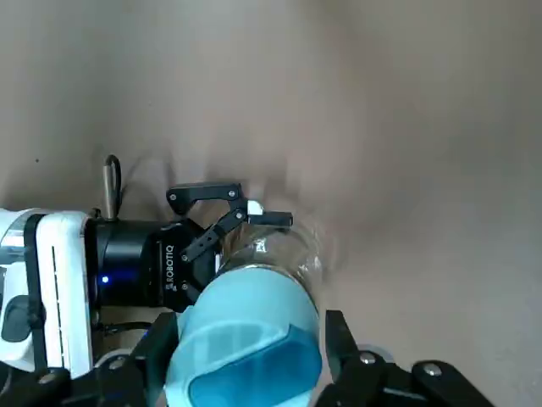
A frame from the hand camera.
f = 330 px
camera distance the surface at (448,292) minus the surface at (177,197) (centimetres): 4
the surface at (67,204) depth (from camera) (centimetres): 35
farther from lens, the surface at (122,301) or the surface at (388,114): surface at (388,114)
